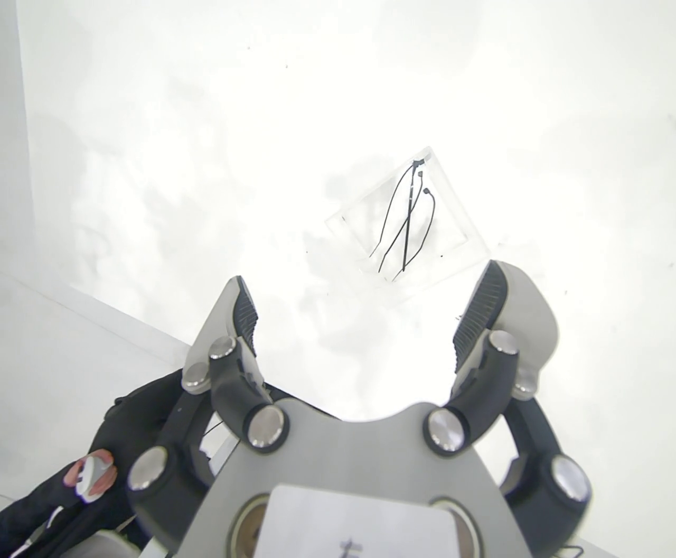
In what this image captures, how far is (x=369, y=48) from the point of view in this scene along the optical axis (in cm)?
17.4

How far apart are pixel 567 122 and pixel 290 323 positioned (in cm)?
30.2

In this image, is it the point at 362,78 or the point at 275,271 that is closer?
the point at 362,78

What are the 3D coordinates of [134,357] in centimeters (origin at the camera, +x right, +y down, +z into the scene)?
(-126.4, 54.9, 133.5)

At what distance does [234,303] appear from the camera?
0.105 meters

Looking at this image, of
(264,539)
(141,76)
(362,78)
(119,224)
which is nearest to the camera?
(264,539)

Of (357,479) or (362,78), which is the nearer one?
(357,479)

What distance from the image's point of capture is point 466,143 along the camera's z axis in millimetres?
185

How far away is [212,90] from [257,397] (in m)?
0.245

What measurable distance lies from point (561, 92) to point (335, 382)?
1.120 feet

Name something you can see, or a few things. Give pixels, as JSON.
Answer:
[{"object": "shallow clear square tray", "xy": [438, 219]}]

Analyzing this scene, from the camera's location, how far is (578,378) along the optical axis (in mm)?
238

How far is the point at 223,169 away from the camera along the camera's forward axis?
22.0 cm

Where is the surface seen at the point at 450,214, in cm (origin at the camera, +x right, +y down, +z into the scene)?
(8.0, -4.1, 20.4)

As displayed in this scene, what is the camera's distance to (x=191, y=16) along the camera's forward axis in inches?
7.25

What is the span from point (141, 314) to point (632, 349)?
53.2 cm

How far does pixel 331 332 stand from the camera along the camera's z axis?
263 millimetres

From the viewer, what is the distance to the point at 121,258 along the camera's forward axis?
10.63 inches
